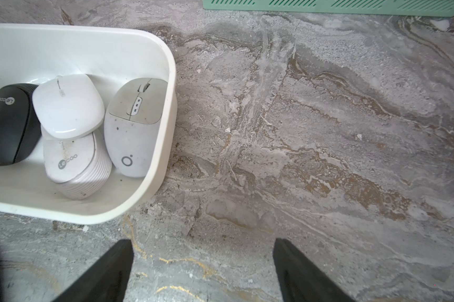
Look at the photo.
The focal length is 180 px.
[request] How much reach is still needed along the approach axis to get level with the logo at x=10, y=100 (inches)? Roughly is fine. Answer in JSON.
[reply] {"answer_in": 5}
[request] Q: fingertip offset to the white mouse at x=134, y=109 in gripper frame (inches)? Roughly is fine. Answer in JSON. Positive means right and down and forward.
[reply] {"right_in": -3, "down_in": -2, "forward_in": 4}
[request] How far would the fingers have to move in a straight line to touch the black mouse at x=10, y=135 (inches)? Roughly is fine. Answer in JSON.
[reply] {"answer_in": 9}
